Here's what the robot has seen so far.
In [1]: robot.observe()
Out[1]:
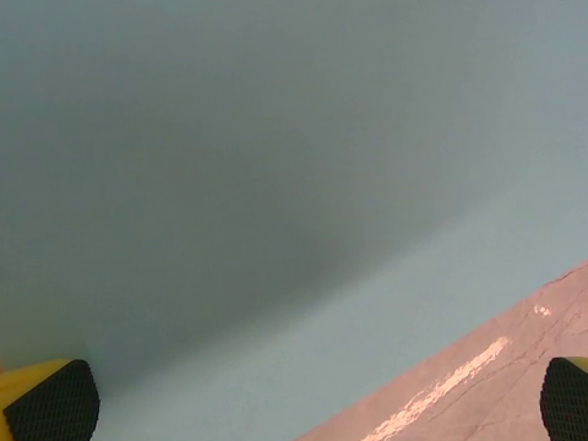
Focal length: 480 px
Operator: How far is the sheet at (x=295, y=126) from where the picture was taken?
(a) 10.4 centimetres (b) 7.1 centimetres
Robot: (a) 10.4 centimetres
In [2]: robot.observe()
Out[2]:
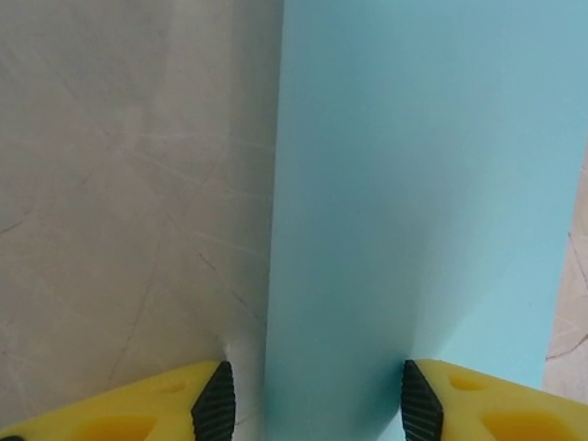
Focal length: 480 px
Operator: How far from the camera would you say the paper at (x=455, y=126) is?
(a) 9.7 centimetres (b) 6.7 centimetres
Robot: (a) 9.7 centimetres
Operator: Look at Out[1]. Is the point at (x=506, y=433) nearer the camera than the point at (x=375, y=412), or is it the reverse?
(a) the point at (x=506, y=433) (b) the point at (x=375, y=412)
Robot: (b) the point at (x=375, y=412)
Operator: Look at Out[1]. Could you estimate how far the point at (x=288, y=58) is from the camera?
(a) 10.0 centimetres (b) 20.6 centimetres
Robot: (a) 10.0 centimetres
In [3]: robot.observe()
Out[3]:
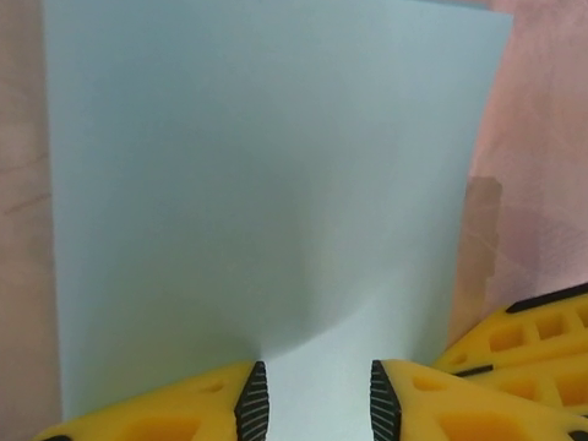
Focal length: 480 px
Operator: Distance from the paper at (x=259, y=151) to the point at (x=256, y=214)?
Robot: 1.1 centimetres
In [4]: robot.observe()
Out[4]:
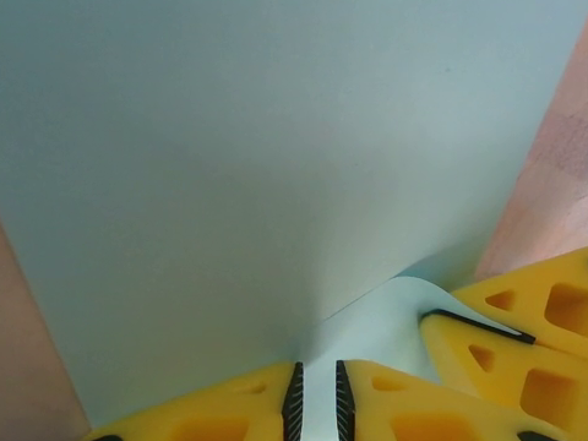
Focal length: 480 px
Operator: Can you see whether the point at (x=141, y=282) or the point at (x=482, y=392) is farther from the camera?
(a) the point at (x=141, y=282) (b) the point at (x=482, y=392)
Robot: (b) the point at (x=482, y=392)
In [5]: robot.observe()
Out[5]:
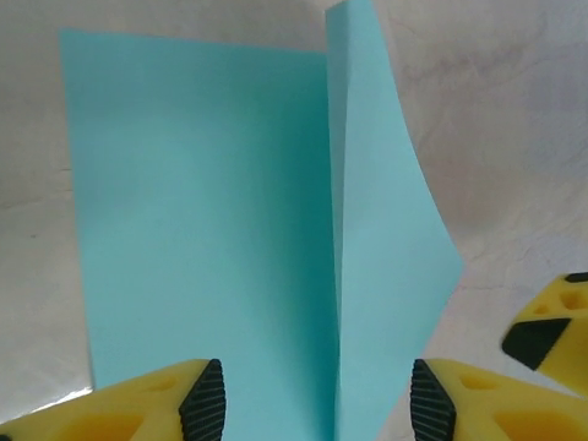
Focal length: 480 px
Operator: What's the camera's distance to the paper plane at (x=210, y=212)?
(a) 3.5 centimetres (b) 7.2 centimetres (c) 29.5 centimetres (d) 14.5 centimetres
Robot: (d) 14.5 centimetres
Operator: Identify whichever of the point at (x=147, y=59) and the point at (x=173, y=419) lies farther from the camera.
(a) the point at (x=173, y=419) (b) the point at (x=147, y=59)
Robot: (b) the point at (x=147, y=59)
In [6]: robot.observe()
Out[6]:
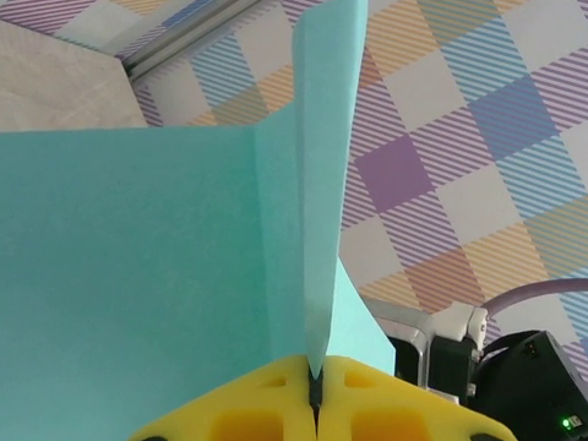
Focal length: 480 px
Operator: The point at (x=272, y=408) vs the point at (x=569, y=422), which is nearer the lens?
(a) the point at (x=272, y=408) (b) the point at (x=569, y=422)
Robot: (a) the point at (x=272, y=408)
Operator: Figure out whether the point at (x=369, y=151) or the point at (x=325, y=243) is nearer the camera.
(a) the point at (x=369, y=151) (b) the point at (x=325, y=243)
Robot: (b) the point at (x=325, y=243)
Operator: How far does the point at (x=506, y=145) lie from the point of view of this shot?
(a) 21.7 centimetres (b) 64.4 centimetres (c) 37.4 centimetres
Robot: (b) 64.4 centimetres
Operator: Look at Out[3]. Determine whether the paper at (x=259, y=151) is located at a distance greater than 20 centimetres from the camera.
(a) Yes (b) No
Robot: (b) No
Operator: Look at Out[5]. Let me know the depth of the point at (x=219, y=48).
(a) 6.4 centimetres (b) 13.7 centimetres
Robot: (b) 13.7 centimetres
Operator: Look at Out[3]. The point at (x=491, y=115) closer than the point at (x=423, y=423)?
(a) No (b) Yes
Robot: (a) No
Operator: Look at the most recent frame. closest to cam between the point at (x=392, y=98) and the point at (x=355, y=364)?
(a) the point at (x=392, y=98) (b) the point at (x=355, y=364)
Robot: (b) the point at (x=355, y=364)
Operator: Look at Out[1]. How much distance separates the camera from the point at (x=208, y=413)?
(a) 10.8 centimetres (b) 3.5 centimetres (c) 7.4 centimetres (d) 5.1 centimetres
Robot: (a) 10.8 centimetres
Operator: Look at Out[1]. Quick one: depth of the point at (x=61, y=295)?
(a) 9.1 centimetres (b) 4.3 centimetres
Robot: (a) 9.1 centimetres
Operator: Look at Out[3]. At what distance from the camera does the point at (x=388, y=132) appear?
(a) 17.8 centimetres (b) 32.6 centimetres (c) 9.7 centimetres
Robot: (c) 9.7 centimetres
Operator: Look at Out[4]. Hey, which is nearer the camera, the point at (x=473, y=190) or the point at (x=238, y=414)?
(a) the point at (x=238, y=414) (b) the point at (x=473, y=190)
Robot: (a) the point at (x=238, y=414)
